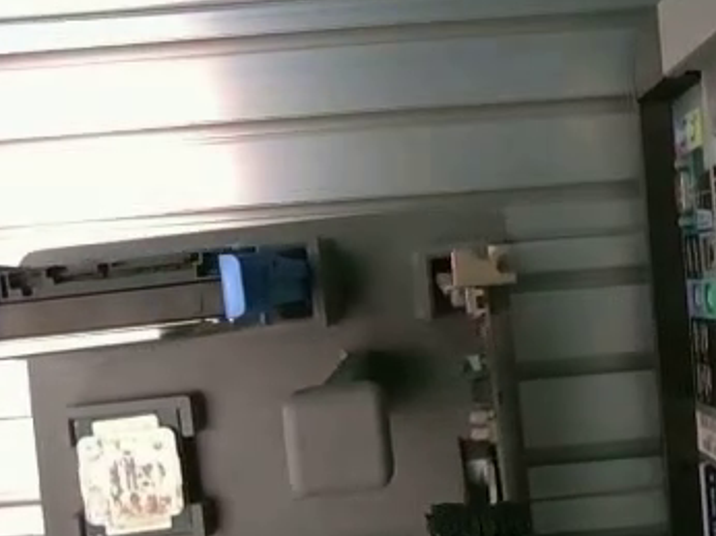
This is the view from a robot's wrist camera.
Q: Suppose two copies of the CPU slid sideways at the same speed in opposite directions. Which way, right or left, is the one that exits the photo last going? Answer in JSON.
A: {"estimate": "right"}
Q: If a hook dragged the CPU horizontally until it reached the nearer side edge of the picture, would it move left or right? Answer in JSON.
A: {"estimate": "left"}
